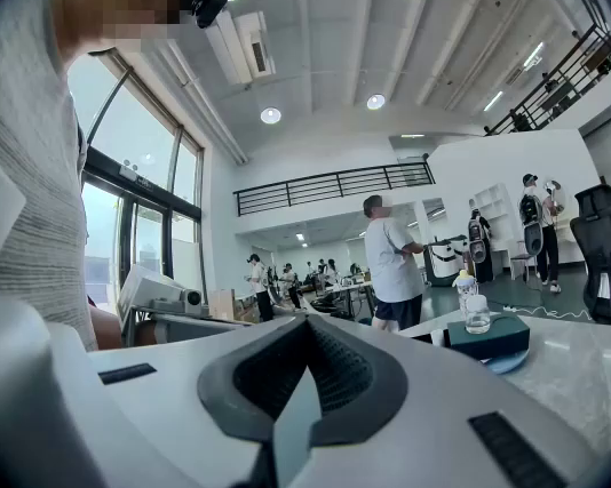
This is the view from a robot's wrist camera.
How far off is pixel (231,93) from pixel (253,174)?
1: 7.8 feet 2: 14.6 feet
1
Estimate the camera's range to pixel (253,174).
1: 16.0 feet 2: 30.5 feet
1
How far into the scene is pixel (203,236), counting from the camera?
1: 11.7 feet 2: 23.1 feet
1
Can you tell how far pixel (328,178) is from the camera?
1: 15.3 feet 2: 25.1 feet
1
